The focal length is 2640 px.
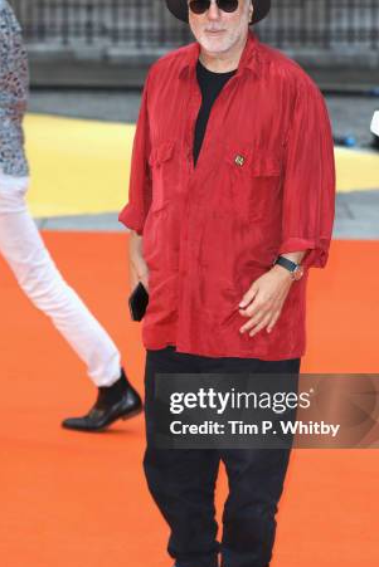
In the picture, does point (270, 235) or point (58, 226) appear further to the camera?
point (58, 226)

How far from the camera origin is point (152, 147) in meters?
6.91

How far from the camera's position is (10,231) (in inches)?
386

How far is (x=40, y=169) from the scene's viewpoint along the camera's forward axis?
71.6 ft

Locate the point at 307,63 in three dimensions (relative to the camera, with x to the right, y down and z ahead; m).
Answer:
(1.73, -3.23, 38.66)

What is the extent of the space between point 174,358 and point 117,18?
109 feet

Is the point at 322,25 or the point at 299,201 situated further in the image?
the point at 322,25

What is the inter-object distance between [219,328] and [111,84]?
27.1 meters

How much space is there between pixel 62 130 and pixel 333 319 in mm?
13772

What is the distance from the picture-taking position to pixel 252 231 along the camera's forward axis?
6.72 meters

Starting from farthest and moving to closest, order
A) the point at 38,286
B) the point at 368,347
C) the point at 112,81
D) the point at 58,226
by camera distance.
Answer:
1. the point at 112,81
2. the point at 58,226
3. the point at 368,347
4. the point at 38,286

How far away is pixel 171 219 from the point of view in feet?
22.3

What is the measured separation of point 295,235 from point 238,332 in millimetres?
291

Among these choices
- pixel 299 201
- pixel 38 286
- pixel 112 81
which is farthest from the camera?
pixel 112 81

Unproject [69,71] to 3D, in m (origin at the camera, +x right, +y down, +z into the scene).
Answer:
(-1.69, -3.01, 37.36)

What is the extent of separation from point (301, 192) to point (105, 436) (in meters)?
3.44

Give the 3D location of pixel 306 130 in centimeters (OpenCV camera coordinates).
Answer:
(29, -39, 664)

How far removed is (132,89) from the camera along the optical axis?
33.6 meters

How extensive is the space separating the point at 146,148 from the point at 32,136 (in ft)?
60.6

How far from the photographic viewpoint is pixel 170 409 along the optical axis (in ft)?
22.5

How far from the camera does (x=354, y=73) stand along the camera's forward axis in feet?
123

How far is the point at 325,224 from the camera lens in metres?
6.75
